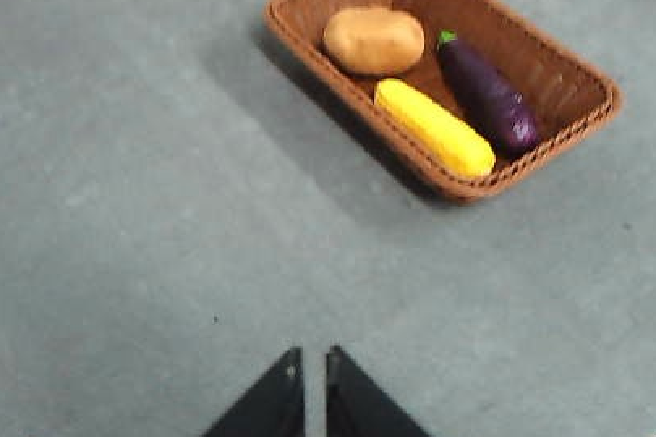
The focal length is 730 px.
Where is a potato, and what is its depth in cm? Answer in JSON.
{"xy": [371, 39], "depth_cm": 67.0}
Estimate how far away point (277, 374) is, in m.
0.116
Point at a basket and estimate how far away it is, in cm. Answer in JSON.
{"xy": [541, 152], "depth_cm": 57.6}
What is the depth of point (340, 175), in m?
0.634
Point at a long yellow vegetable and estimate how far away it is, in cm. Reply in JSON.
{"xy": [431, 125], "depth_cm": 59.6}
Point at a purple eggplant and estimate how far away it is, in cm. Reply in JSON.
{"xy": [488, 96], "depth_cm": 64.7}
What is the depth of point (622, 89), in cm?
70.4
